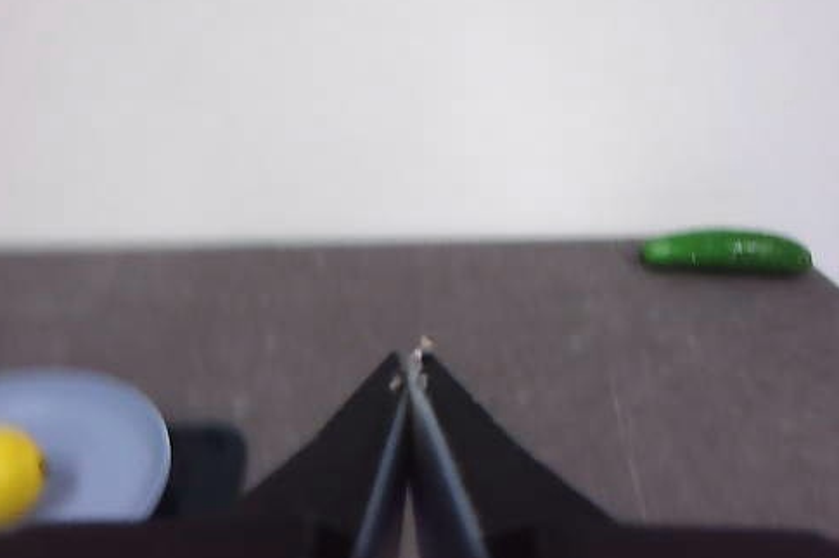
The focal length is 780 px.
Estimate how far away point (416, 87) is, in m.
0.771
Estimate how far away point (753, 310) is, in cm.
72.7
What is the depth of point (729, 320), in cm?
70.9
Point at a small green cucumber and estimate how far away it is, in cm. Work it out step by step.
Location: (725, 253)
Edge pixels: (641, 247), (810, 256)
Size in pixels = √((810 − 641)² + (256 − 247)²) = 169 px
Real size ≈ 16.4 cm
Depth = focal length × real size / size in pixels = 780 × 16.4 / 169 = 75.7 cm
